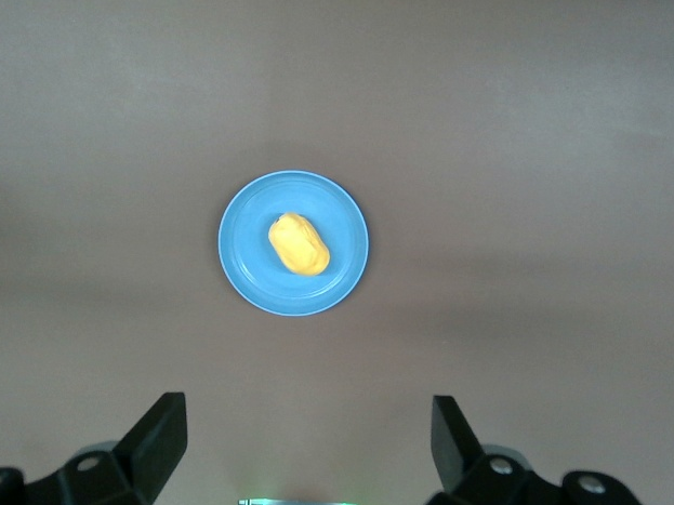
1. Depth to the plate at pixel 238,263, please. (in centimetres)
Roughly 57.3 centimetres from the viewpoint.
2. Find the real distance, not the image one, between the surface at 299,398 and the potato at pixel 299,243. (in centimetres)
roughly 25.3 centimetres
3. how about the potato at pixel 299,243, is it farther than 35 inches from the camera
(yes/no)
No
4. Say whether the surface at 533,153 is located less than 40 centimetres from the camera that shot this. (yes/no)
No
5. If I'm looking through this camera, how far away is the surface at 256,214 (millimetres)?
564 millimetres or so.
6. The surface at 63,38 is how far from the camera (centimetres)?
I'd say 51.5 centimetres.
